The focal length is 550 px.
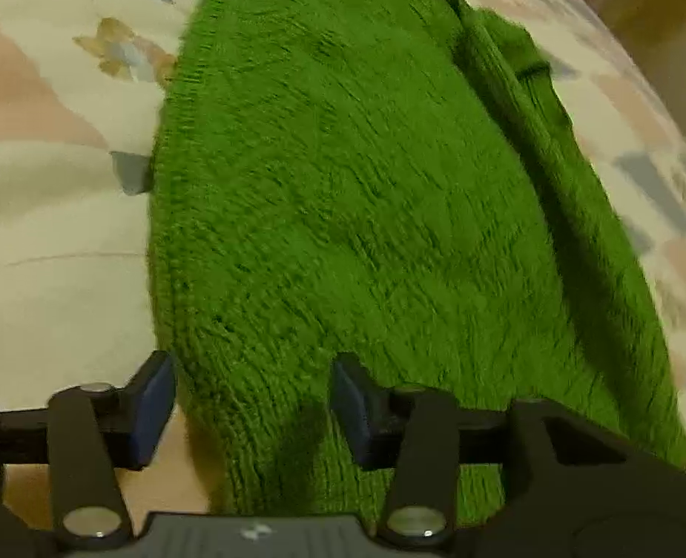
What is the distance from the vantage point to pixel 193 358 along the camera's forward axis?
17.0cm

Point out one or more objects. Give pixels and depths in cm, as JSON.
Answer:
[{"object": "fuzzy bright green knit sweater", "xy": [363, 202], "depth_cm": 24.7}]

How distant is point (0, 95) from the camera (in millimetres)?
182

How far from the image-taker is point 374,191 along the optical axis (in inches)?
9.98

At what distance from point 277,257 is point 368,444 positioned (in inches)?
4.53

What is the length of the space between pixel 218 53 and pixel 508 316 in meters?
0.20

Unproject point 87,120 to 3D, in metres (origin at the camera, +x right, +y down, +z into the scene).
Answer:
(-0.106, -0.066, 0.207)

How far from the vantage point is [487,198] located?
29.6 centimetres

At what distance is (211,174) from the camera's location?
0.697 ft

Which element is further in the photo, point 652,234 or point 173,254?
point 652,234

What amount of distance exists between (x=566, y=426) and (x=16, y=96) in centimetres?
22.2

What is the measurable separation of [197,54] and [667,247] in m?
0.51

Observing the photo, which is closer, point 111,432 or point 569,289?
point 111,432

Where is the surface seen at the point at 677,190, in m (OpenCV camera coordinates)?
(0.492, -0.113, 0.689)

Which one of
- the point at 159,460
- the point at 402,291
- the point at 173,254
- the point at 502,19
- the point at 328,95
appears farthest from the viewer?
the point at 502,19

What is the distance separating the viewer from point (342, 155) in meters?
0.26

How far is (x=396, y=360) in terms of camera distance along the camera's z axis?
212 millimetres

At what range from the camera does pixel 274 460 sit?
6.41 inches
